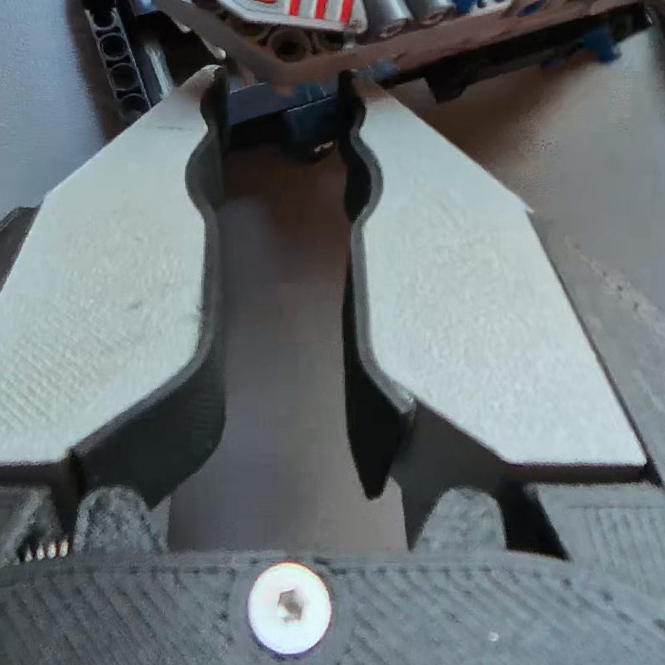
| 3D distance between the point at 503,507 and the point at 264,327 | 96mm |
| the point at 264,327 distance from lens | 161mm |
| the point at 161,244 depth estimate | 88mm |
| camera range to the point at 395,161 | 102mm |
| sensor-to-point at 503,507 distance | 72mm |
| range the point at 161,244 to the point at 378,96 | 52mm |
